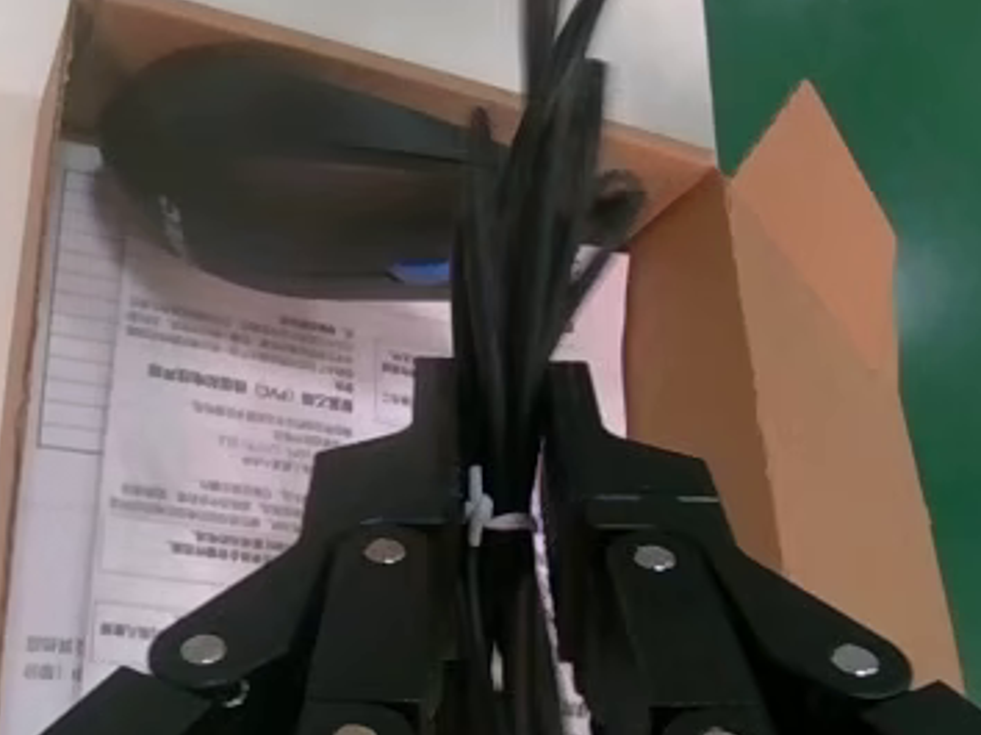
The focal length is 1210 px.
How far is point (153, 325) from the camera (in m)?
0.288
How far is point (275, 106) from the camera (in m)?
0.256
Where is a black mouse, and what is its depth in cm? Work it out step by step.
Pixel: (306, 203)
Endpoints: (252, 287), (303, 65)
Size in the image = sqrt((303 - 252)^2 + (287 - 65)^2) = 228 px
Real size ≈ 5.0 cm
Depth = focal length * real size / size in the image = 1210 * 5.0 / 228 = 26.5 cm
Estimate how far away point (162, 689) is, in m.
0.095
